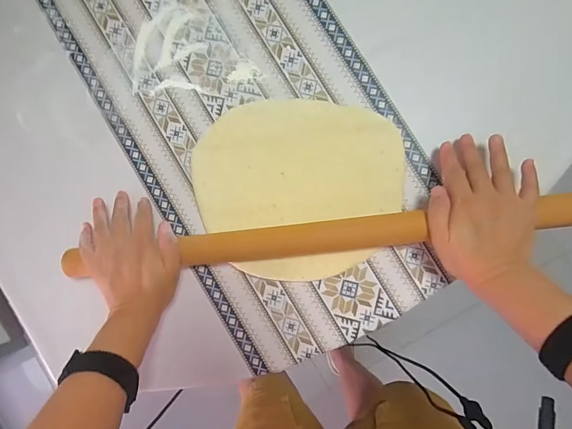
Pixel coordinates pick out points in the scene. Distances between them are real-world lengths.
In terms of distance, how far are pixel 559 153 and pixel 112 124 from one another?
52.8cm

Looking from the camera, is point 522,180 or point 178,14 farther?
point 178,14

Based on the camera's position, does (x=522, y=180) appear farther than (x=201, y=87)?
No

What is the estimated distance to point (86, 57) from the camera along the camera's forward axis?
441mm

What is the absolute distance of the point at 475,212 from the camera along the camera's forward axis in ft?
1.22

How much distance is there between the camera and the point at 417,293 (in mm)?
427

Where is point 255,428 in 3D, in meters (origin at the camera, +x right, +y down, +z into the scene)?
(-0.048, 0.331, 0.570)

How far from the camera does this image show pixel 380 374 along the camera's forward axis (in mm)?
1071

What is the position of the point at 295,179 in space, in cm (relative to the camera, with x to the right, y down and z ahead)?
(0.9, -4.0, 42.5)

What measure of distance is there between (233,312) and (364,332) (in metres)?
0.15

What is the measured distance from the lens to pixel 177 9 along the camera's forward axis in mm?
438

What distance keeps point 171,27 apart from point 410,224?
1.173 ft

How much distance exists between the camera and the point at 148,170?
0.44m

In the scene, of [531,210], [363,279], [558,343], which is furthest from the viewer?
[363,279]

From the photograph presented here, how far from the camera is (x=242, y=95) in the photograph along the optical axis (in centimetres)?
43.7

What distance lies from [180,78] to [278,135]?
0.14 meters

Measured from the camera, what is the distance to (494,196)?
0.38 metres

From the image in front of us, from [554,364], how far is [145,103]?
473 mm

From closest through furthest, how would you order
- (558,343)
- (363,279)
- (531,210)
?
(558,343)
(531,210)
(363,279)

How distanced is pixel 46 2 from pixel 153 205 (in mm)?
294

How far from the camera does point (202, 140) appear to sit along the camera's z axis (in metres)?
0.43

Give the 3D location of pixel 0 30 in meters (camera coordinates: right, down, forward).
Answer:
(-0.352, -0.227, 0.427)

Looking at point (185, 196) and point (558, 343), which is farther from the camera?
point (185, 196)
